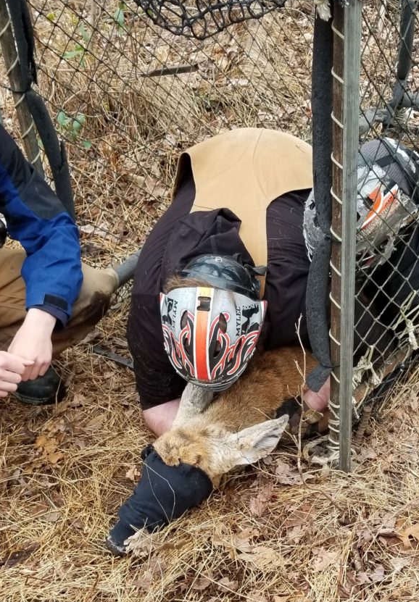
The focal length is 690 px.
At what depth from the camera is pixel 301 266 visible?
10.9 ft

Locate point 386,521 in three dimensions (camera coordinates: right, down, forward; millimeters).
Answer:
(793, 993, 3137)

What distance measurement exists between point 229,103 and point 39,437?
11.6 feet

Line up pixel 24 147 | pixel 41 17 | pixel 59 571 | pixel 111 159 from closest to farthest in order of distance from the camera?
pixel 59 571 → pixel 24 147 → pixel 111 159 → pixel 41 17

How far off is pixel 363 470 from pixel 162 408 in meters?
1.05

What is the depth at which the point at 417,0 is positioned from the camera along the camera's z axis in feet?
14.2

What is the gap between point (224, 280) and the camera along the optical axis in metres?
2.95

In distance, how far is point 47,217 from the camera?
3410 mm

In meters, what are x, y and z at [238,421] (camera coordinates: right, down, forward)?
(0.14, 0.58, 3.34)

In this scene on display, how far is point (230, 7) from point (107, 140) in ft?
12.8

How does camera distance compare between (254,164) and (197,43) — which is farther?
(197,43)

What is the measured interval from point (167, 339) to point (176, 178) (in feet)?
3.90

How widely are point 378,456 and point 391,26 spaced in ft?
11.2

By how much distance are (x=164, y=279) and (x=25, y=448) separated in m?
1.33

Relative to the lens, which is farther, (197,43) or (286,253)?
(197,43)

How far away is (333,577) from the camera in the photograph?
2.96 metres

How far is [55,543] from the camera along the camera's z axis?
11.0 ft

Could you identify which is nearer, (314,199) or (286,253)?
(314,199)

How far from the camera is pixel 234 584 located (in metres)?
3.07

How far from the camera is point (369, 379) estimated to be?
3523 millimetres

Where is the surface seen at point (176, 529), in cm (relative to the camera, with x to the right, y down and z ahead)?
(-15, 106, 326)

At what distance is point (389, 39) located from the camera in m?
5.35

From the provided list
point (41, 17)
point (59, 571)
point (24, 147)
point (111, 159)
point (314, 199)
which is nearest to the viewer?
point (314, 199)
